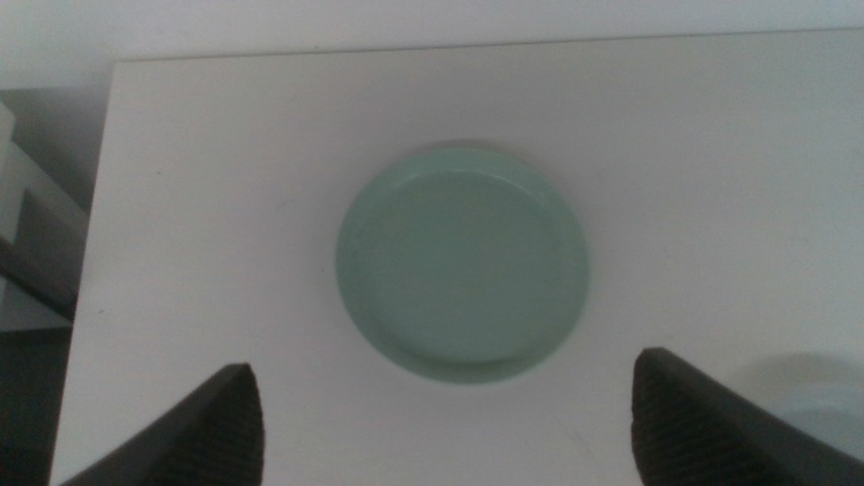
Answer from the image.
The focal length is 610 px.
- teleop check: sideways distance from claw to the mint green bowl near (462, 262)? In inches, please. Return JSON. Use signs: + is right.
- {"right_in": 0.7}
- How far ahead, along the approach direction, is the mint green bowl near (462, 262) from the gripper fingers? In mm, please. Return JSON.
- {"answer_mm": 319}
